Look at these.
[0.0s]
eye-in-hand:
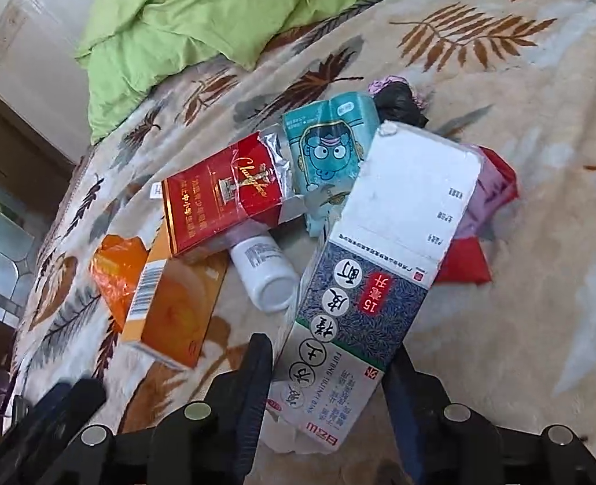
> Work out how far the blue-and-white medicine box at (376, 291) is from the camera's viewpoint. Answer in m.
0.096 m
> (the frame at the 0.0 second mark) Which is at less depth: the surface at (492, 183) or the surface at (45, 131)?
the surface at (492, 183)
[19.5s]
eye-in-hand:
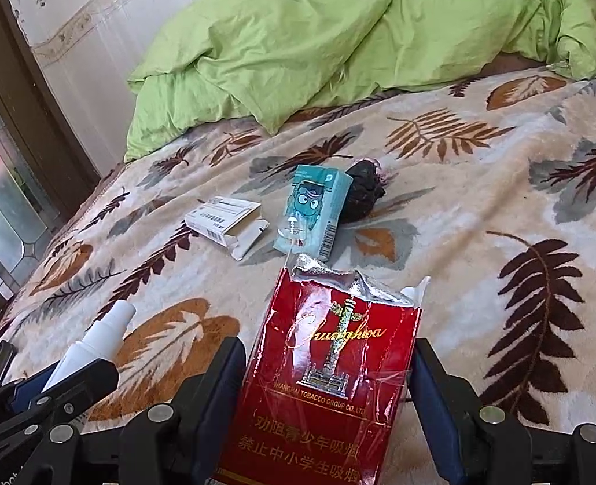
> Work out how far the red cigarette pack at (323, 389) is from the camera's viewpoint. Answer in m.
0.104 m
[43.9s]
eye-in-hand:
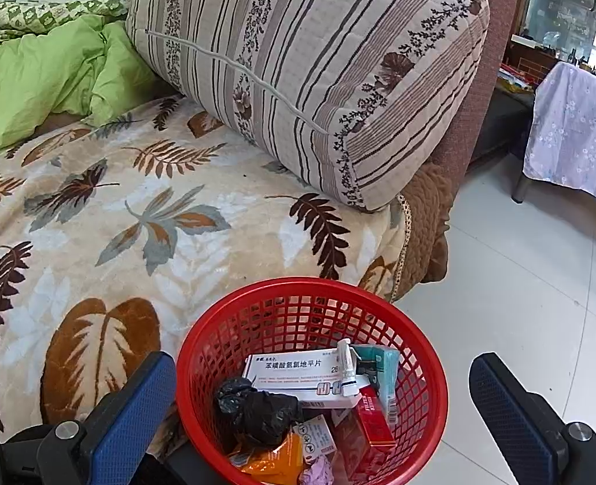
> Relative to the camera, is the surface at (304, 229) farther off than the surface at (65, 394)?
yes
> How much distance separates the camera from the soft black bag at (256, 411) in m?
0.258 m
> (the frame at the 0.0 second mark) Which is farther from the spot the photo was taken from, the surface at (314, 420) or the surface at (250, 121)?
the surface at (250, 121)
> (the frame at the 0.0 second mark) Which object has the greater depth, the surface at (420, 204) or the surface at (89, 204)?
the surface at (89, 204)
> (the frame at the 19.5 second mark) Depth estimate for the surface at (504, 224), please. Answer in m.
0.237 m
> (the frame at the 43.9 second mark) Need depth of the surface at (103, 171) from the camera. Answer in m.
0.488 m
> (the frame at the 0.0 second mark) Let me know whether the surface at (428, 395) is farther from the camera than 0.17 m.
no
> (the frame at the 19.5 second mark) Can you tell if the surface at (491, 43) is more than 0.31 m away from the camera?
yes
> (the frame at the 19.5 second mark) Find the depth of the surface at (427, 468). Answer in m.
0.133 m
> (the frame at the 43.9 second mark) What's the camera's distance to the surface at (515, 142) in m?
1.867 m
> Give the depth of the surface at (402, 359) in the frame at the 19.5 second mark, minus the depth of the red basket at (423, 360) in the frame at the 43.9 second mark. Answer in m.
-0.169 m
